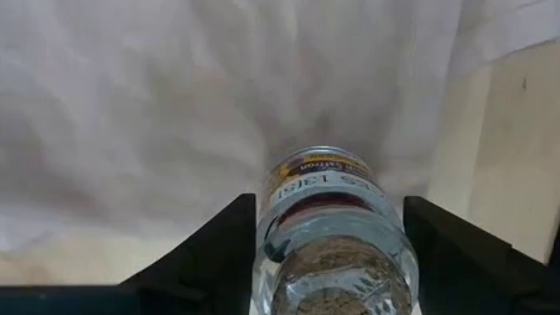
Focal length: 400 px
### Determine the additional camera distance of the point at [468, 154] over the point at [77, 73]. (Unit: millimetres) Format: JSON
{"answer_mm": 31}

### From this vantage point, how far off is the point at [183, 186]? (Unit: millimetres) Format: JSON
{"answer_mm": 137}

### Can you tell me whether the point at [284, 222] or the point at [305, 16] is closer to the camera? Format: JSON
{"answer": "point at [284, 222]"}

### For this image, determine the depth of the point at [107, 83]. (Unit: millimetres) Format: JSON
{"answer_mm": 119}

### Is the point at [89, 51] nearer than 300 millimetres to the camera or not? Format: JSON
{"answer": true}

